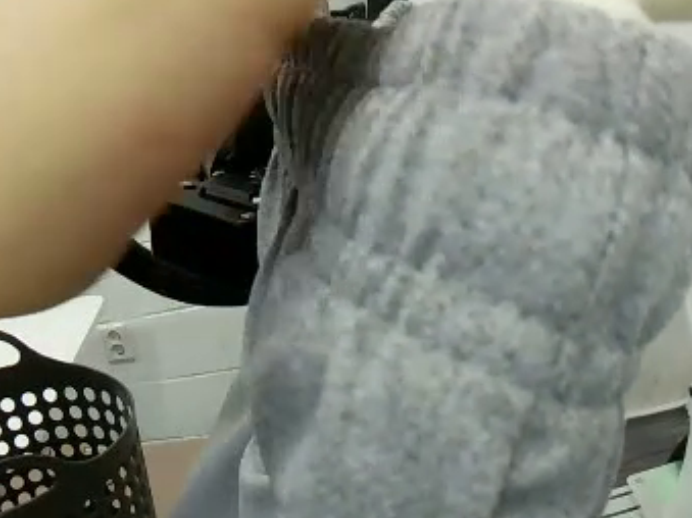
### Checking: how far is the spot at (15, 447) from my camera right now? I need it in inches. Format: JSON
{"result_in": 26.1}

### Camera-wise, the spot at (621, 496) or the spot at (11, 427), which is closer? Format: JSON
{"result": "spot at (11, 427)"}

### which is deeper the spot at (119, 311) or the spot at (5, 388)
Format: JSON
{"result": "spot at (119, 311)"}

### what is distance of the spot at (674, 474) to the camera
I need it in inches. Format: JSON
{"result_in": 33.9}

### What is the distance between the camera and the spot at (92, 415)? I need it in inches. Format: JSON
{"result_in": 25.7}

### Estimate, in the real 3D scene, the distance from the spot at (11, 427) to the spot at (674, 474). I need it in inches. Format: JSON
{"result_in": 31.0}

